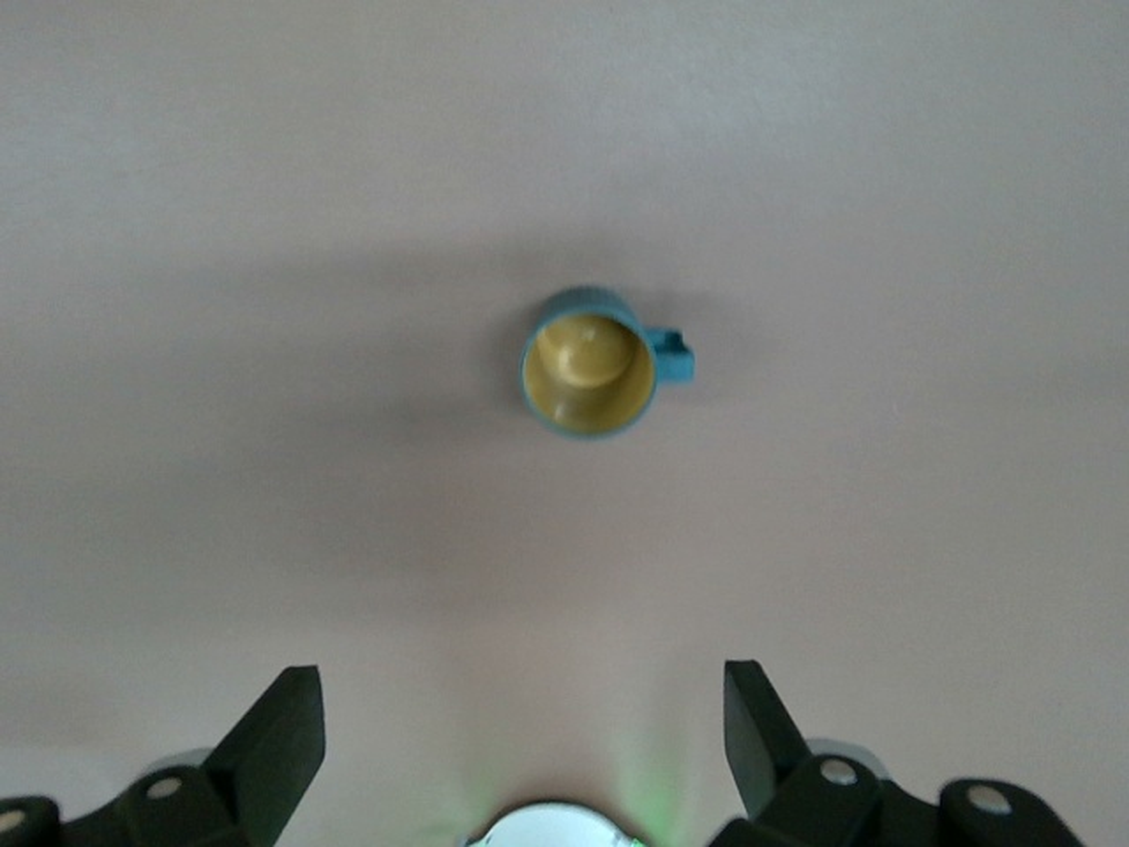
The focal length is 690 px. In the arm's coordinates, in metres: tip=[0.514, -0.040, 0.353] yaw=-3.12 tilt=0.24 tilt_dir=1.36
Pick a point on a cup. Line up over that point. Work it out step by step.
Cup: at (593, 366)
Spot straight below the gripper: (575, 345)
Offset right in the picture ≈ 0.013 m
Offset up in the picture ≈ -0.016 m
Picture right, in the arm's axes = (cos(yaw), sin(yaw)) = (cos(-3.12), sin(-3.12)) = (-1.000, -0.022)
Picture up, in the arm's axes = (-sin(yaw), cos(yaw)) = (0.022, -1.000)
Move = offset right · picture right + offset up · picture up = 0.013 · (-1.000, -0.022) + (-0.016) · (0.022, -1.000) = (-0.013, 0.016) m
Target = tip + move = (0.514, -0.040) + (-0.013, 0.016) = (0.501, -0.024) m
Length of the move = √((-0.013)² + 0.016²) = 0.021 m
Already lined up (within 0.02 m)? 0.021 ≥ 0.02, so no
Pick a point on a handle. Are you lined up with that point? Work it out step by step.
Handle: at (672, 353)
Spot straight below the gripper: (575, 345)
Offset right in the picture ≈ 0.065 m
Offset up in the picture ≈ 0.004 m
Picture right, in the arm's axes = (cos(yaw), sin(yaw)) = (cos(-3.12), sin(-3.12)) = (-1.000, -0.022)
Picture up, in the arm's axes = (-sin(yaw), cos(yaw)) = (0.022, -1.000)
Move = offset right · picture right + offset up · picture up = 0.065 · (-1.000, -0.022) + 0.004 · (0.022, -1.000) = (-0.065, -0.005) m
Target = tip + move = (0.514, -0.040) + (-0.065, -0.005) = (0.449, -0.045) m
Length of the move = √((-0.065)² + (-0.005)²) = 0.065 m
Lined up (within 0.02 m)? 0.065 ≥ 0.02, so no
